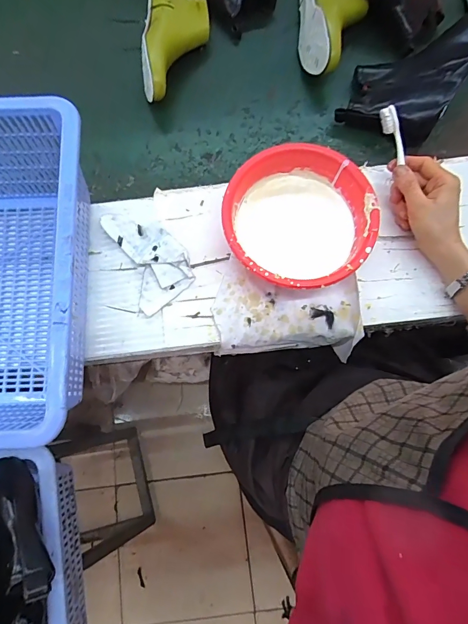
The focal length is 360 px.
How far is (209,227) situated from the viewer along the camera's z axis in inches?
20.76

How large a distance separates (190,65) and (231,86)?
0.096 m

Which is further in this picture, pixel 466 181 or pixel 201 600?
pixel 201 600

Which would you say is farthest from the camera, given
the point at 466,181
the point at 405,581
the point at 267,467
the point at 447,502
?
the point at 466,181

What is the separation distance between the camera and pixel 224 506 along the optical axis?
1.121m

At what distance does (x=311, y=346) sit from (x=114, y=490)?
944 millimetres

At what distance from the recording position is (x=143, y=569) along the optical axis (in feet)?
3.477

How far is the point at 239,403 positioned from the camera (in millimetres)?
529

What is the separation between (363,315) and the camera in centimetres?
50.9

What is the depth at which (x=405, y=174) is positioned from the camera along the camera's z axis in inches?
19.45

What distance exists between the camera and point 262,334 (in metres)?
0.493

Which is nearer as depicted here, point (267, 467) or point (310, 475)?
point (310, 475)

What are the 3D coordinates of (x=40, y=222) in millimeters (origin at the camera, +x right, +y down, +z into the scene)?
(-287, -131, 517)

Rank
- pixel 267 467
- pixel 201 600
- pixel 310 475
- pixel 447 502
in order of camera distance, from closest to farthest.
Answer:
pixel 447 502 → pixel 310 475 → pixel 267 467 → pixel 201 600

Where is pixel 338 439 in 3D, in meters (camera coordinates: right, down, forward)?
(0.079, 0.099, 0.276)

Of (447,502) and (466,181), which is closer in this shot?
(447,502)

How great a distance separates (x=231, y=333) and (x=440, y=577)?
1.177 ft

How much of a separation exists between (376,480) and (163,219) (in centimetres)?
43.5

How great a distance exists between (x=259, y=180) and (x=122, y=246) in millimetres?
216

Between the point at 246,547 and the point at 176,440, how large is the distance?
0.391 metres

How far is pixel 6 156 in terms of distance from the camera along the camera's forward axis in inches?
17.77

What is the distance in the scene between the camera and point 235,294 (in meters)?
0.497

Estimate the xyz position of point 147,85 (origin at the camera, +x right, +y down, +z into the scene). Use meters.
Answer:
(-0.146, -0.376, 0.601)
